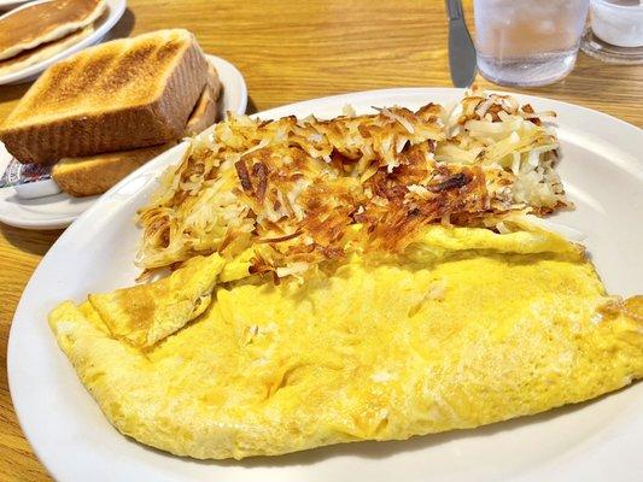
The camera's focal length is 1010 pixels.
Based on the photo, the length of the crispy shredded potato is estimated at 6.9 in.
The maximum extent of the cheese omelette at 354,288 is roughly 8.6 in.
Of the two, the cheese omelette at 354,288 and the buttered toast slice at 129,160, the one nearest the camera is the cheese omelette.
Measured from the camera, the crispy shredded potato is 16.3 in away.
